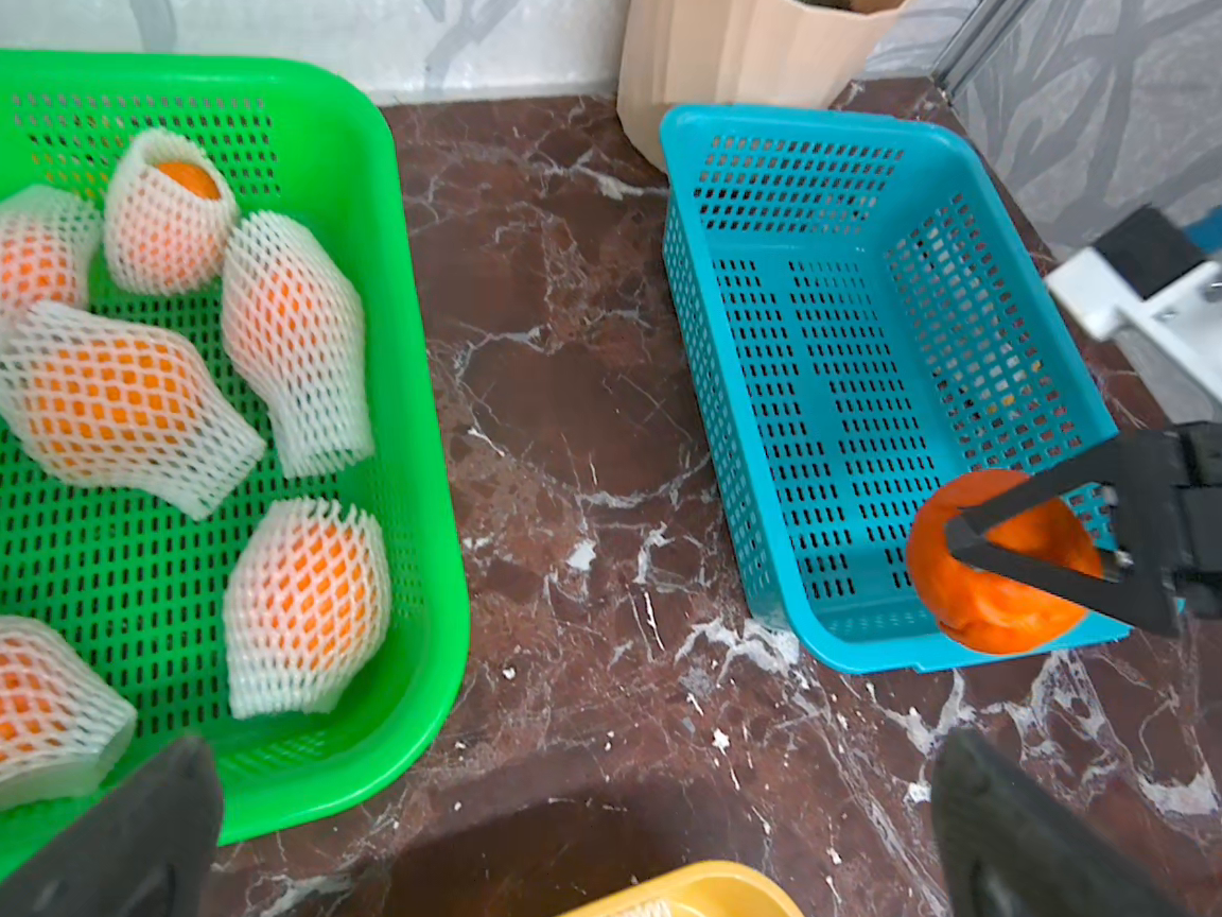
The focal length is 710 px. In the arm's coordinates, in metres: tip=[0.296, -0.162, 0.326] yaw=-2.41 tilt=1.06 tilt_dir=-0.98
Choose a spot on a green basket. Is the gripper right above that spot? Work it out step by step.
Green basket: at (50, 76)
Spot straight below the gripper: (413, 834)
Offset right in the picture ≈ -0.237 m
Offset up in the picture ≈ 0.324 m
Picture right, in the arm's axes = (cos(yaw), sin(yaw)) = (cos(-2.41), sin(-2.41)) = (-0.744, -0.668)
Picture up, in the arm's axes = (-sin(yaw), cos(yaw)) = (0.668, -0.744)
Move = offset right × picture right + offset up × picture up = -0.237 × (-0.744, -0.668) + 0.324 × (0.668, -0.744) = (0.393, -0.083) m
Goal = tip + move = (0.296, -0.162) + (0.393, -0.083) = (0.689, -0.245) m
Length of the move = √(0.393² + (-0.083)²) = 0.402 m
Lined up (within 0.02 m)? 0.402 ≥ 0.02, so no
